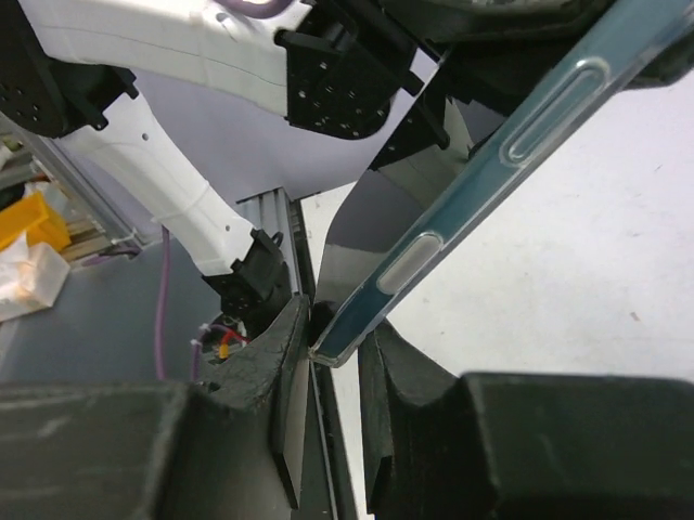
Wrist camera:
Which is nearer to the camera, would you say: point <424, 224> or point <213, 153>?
point <424, 224>
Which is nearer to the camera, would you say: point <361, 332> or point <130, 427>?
point <130, 427>
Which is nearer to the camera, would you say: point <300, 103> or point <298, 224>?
point <300, 103>
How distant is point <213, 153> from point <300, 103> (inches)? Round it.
20
